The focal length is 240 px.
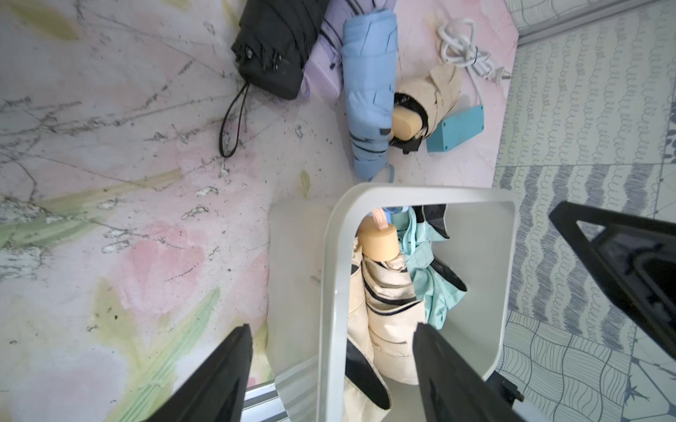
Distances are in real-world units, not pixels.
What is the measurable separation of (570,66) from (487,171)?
12.73 inches

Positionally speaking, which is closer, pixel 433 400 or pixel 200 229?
pixel 433 400

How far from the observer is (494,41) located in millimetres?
539

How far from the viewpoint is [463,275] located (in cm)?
34.2

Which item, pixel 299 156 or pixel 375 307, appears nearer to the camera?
pixel 375 307

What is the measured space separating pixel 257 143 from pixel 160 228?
0.358ft

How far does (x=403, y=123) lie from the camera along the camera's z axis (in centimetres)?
28.8

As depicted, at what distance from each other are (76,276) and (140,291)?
4.0 cm

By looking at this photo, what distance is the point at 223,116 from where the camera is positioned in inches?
8.45

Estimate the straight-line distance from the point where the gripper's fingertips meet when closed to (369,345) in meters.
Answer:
0.13

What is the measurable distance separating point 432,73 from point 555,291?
0.57 m

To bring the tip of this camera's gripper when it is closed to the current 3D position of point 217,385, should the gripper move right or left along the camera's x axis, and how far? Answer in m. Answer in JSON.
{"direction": "left", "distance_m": 0.035}

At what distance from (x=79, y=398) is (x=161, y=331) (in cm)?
5.9

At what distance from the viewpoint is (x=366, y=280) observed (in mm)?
207

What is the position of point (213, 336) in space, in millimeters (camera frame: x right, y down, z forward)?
(-115, 118, 228)

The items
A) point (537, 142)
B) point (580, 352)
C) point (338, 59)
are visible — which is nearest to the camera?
point (338, 59)

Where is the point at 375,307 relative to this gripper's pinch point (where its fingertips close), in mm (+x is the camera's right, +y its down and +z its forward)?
(36, 32, 109)

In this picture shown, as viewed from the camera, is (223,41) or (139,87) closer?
(139,87)

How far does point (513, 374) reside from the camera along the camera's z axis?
1.939 feet

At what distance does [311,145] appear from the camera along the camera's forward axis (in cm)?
27.3

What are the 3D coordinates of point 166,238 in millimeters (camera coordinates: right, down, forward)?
(-139, 26, 198)

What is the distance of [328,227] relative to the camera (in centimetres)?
12.4

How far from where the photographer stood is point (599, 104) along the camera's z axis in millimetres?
542

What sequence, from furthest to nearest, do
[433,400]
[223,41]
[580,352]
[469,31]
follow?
1. [580,352]
2. [469,31]
3. [223,41]
4. [433,400]

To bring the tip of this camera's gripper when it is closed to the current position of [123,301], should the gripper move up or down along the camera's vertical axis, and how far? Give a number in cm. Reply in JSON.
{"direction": "down", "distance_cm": 2.0}

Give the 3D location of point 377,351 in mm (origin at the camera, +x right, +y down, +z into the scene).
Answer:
(42, 131, 228)

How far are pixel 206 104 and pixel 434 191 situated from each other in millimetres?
199
